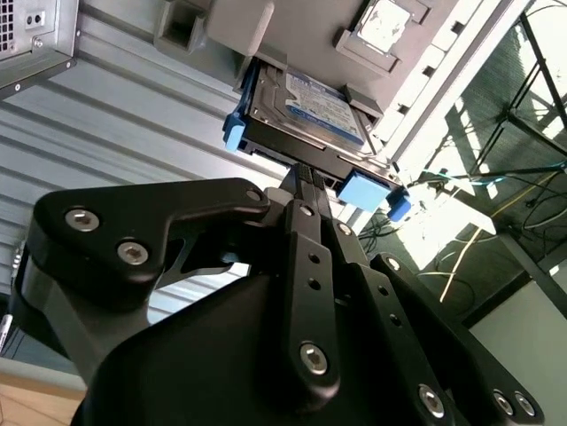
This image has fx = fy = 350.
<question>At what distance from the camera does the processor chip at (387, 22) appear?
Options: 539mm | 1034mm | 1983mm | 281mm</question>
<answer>281mm</answer>
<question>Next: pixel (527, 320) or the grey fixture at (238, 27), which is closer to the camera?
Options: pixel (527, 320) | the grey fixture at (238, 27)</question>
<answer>the grey fixture at (238, 27)</answer>
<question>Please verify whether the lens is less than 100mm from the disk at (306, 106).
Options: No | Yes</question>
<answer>No</answer>
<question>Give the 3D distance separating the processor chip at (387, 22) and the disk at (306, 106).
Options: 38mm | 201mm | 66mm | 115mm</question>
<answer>115mm</answer>
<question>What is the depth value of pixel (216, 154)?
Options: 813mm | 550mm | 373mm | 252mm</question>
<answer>373mm</answer>
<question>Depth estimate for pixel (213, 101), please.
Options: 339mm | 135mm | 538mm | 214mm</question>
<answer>339mm</answer>
